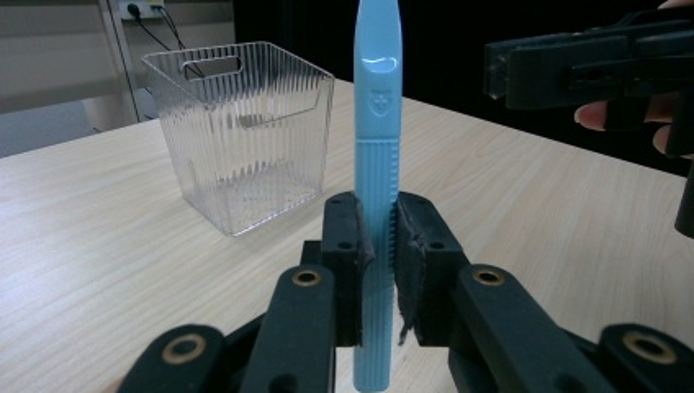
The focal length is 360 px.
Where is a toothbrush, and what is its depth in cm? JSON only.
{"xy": [377, 123], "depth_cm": 8.7}
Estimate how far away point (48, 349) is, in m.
0.18
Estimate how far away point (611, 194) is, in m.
0.37
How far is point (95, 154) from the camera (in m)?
0.36
